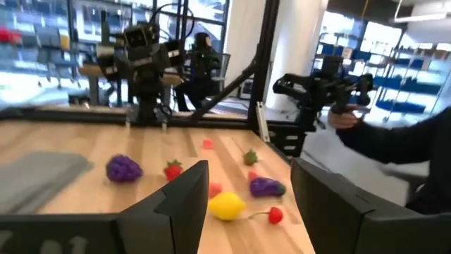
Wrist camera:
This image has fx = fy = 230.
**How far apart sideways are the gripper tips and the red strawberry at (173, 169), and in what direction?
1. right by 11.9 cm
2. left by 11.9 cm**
2

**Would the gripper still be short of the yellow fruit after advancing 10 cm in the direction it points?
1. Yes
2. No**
1

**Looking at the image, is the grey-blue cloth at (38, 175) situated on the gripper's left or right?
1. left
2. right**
1

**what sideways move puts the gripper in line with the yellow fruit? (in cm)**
left by 1.3 cm

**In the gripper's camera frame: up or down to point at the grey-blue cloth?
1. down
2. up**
1

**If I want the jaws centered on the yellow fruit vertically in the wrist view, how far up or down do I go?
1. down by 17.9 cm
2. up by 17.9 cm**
1

